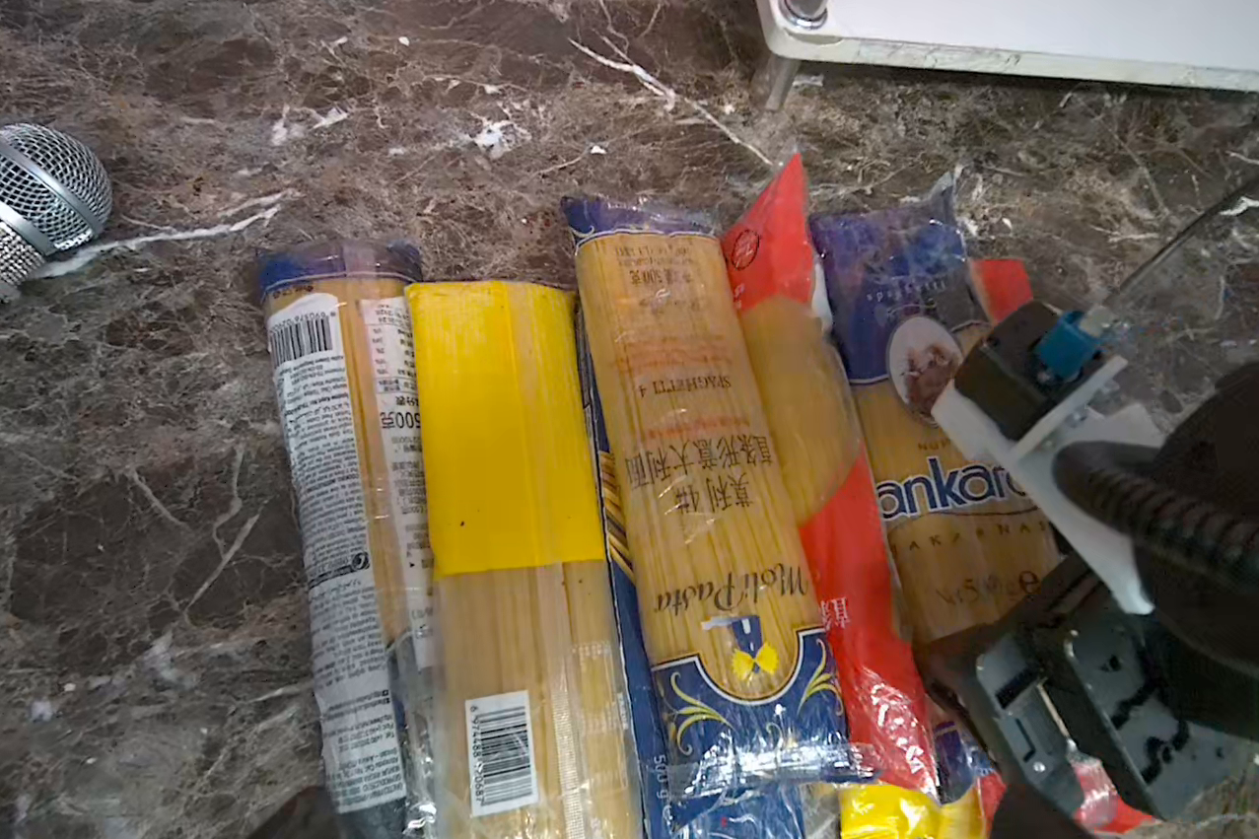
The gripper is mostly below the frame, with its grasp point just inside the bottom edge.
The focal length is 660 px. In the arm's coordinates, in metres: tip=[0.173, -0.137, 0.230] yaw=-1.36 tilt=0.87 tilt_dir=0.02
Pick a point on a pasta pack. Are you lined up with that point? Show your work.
Pasta pack: at (721, 569)
Where the gripper would land if lowered vertically: (552, 766)
Gap right in the image ≈ 0.065 m
Gap up in the image ≈ 0.070 m
Image right, in the arm's axes = (cos(yaw), sin(yaw)) = (cos(-1.36), sin(-1.36)) = (0.209, -0.978)
Image up, in the arm's axes = (-sin(yaw), cos(yaw)) = (0.978, 0.209)
Move = gap right × image right + gap up × image up = 0.065 × (0.209, -0.978) + 0.070 × (0.978, 0.209) = (0.082, -0.049) m
Target = tip + move = (0.173, -0.137) + (0.082, -0.049) = (0.255, -0.186) m
Length of the move = √(0.082² + (-0.049)²) = 0.096 m
Lined up (within 0.02 m)? 0.096 ≥ 0.02, so no
